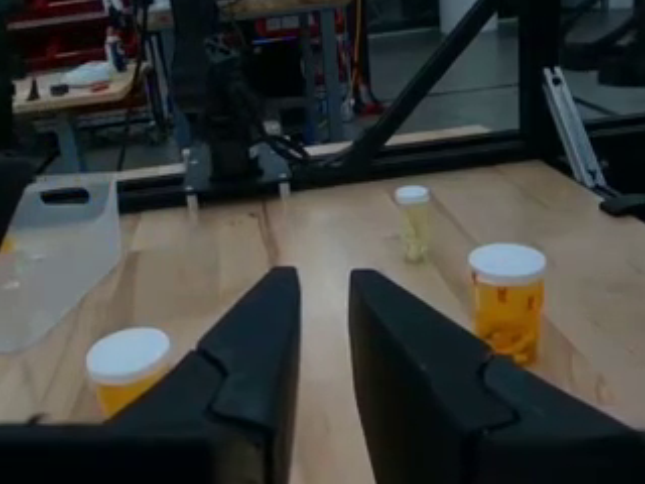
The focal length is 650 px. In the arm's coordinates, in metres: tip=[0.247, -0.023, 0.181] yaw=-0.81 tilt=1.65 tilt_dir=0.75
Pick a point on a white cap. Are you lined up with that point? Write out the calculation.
White cap: pixel (123, 357)
Spot straight below the gripper: below the picture
Error right in the picture ≈ -0.104 m
Error up in the picture ≈ 0.210 m
Picture right, in the arm's axes = (cos(yaw), sin(yaw)) = (cos(-0.81), sin(-0.81)) = (0.689, -0.724)
Picture up, in the arm's axes = (-sin(yaw), cos(yaw)) = (0.724, 0.689)
Move = error right × picture right + error up × picture up = -0.104 × (0.689, -0.724) + 0.210 × (0.724, 0.689) = (0.080, 0.220) m
New position = tip + move = (0.247, -0.023) + (0.080, 0.220) = (0.327, 0.197) m
Distance to move = √(0.080² + 0.220²) = 0.234 m
Lined up (within 0.02 m)? 0.234 ≥ 0.02, so no
